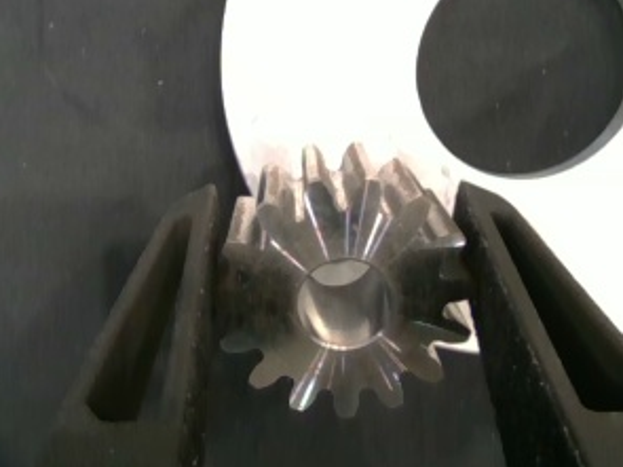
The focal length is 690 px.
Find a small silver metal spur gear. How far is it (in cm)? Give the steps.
Location: (341, 252)
Edge pixels: (345, 155), (345, 415)
Span in pixels = 415 - 155 = 260 px
Real span ≈ 4.5 cm
Distance from the camera = focal length × real span / span in pixels = 690 × 4.5 / 260 = 11.9 cm
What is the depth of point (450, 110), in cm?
16.0
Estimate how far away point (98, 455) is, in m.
0.072
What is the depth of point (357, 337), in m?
0.113
